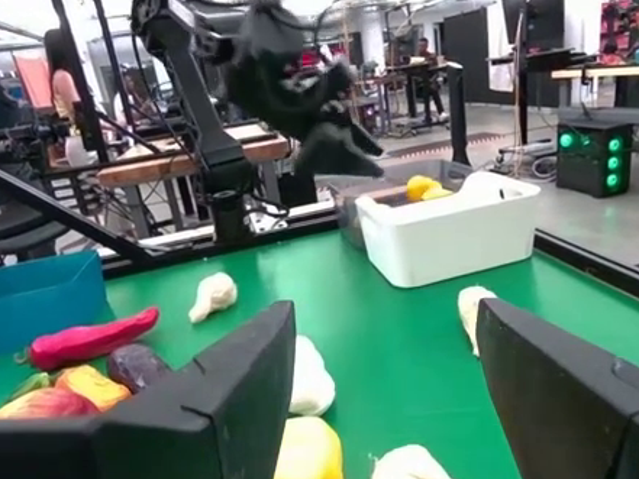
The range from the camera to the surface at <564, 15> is 134.4 inches.
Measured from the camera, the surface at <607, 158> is 122.2 inches away.
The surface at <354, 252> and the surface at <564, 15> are 144.6 inches apart.
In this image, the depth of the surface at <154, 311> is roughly 20.7 inches.
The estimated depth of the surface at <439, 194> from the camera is 26.6 inches.
